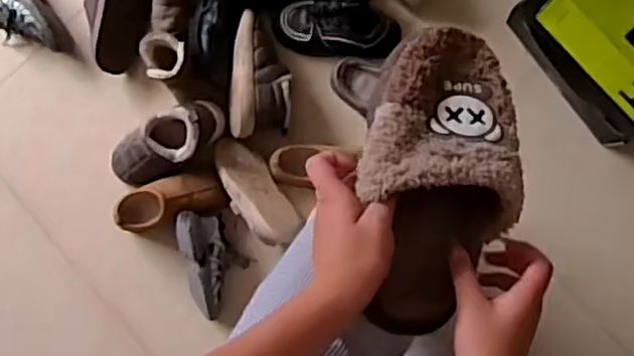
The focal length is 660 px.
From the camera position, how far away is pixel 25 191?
5.146 ft

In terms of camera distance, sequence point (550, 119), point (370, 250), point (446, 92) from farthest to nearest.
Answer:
point (550, 119) > point (446, 92) > point (370, 250)

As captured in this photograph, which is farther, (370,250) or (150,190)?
(150,190)

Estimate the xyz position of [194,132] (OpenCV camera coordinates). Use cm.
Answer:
(-25.0, -9.4, 135.5)

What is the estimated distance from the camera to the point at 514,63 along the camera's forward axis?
5.168ft

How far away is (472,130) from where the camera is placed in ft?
1.771

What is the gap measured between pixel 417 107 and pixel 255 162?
897mm

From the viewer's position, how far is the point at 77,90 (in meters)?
1.551

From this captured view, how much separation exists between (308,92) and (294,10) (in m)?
0.181

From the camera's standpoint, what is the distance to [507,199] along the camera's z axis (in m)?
0.527

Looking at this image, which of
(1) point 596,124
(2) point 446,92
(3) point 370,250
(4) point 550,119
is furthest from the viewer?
(4) point 550,119

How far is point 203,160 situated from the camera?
139.1 centimetres

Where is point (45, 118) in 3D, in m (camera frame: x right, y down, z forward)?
(-0.638, -0.141, 1.559)

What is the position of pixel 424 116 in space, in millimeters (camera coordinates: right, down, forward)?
(87, -50, 539)

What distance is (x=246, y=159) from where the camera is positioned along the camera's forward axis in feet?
4.611

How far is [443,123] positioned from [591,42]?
812mm

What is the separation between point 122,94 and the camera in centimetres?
155.1

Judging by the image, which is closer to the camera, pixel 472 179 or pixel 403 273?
pixel 472 179

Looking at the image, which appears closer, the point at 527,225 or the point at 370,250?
the point at 370,250

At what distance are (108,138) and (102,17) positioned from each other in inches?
11.38

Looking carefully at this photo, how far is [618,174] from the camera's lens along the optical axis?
5.094ft

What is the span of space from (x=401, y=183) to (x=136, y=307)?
1.191m

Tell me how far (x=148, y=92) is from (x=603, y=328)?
1.231 m
